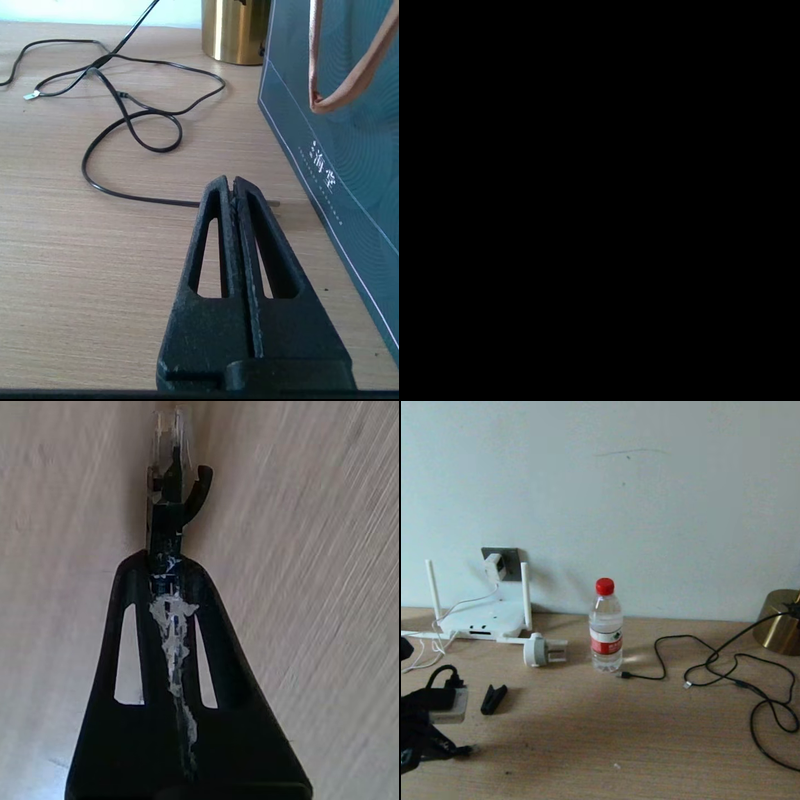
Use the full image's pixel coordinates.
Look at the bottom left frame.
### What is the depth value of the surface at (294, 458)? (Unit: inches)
5.2 inches

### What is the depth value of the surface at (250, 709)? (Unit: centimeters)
8.6 centimeters

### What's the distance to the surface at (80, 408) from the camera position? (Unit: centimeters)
11.6 centimeters

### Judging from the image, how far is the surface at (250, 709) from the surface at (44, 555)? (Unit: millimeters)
81 millimeters

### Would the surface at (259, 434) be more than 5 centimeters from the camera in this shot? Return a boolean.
True

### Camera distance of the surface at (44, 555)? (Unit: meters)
0.133 meters

